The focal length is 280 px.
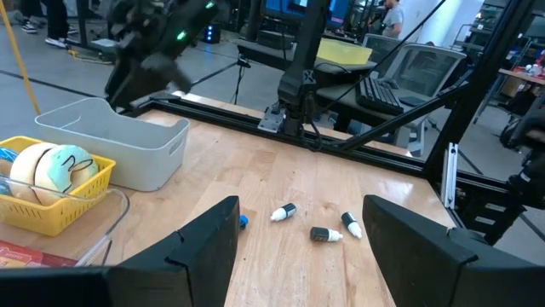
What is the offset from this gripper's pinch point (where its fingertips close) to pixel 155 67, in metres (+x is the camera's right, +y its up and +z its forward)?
(-0.154, 0.125, 0.221)

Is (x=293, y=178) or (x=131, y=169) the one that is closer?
(x=131, y=169)

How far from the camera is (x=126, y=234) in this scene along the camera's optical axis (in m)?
0.355

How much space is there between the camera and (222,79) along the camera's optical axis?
13.285 ft

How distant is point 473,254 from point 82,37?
4664mm

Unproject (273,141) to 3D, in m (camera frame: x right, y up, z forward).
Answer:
(-0.003, 0.035, 0.686)

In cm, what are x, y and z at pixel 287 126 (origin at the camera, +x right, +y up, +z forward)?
(3.2, 7.5, 70.0)

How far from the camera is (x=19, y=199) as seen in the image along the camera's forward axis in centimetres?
31.5

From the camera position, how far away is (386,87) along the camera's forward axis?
1.072m

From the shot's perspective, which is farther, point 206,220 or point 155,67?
point 155,67

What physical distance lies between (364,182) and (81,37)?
4.382 meters

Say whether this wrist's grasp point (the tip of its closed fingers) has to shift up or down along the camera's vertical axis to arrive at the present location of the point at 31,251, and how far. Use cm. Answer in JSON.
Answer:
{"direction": "down", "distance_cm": 7.3}

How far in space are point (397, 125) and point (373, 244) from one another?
0.598 metres

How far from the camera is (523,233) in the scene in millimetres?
2096

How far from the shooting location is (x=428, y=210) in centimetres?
55.7

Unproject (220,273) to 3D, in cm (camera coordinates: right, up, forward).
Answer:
(-1.6, -3.5, 8.2)

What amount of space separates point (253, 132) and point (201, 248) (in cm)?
63.8

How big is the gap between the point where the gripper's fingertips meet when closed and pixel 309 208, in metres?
0.384

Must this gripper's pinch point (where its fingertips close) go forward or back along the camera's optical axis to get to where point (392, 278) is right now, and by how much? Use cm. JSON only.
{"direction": "back", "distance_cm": 2.4}

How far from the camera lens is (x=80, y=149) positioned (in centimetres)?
35.7

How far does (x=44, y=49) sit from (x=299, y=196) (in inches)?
183.50

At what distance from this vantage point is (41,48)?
12.082ft

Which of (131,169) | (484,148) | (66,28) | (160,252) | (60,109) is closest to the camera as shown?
(160,252)

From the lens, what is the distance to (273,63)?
3.566 feet

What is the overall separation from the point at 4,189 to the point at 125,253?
156 millimetres

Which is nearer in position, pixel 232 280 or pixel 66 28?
pixel 232 280

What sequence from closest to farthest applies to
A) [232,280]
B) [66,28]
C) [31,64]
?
[232,280] → [31,64] → [66,28]
